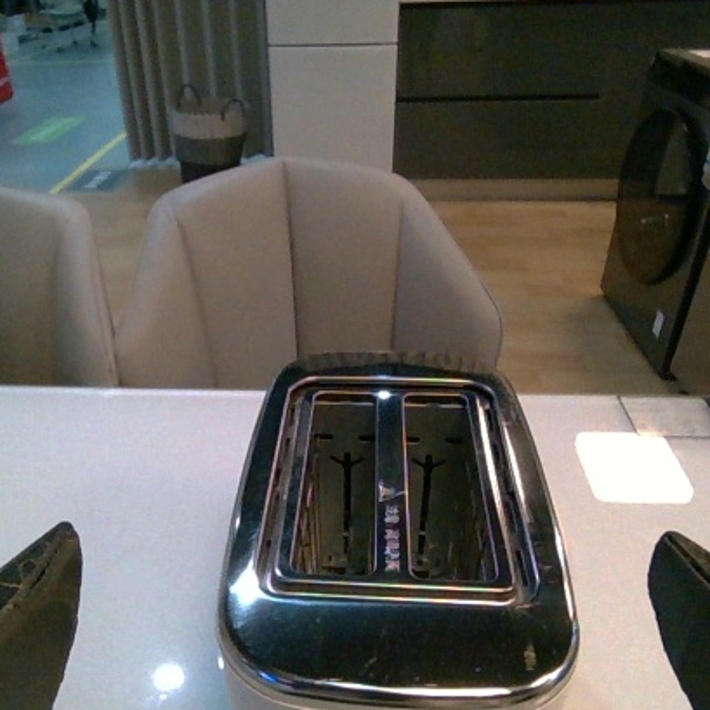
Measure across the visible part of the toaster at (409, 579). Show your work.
True span ≈ 14.8 cm
Edges: (221, 579), (568, 579)
Span in pixels = 568 - 221 = 347 px
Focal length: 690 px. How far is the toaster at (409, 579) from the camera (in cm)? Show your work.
Distance from the camera = focal length · true span / span in pixels = 690 · 14.8 / 347 = 29.4 cm
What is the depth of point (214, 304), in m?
0.902
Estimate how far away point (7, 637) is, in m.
0.078
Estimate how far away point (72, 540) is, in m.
0.098
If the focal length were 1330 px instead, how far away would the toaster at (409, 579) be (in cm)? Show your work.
Distance from the camera = focal length · true span / span in pixels = 1330 · 14.8 / 347 = 56.7 cm
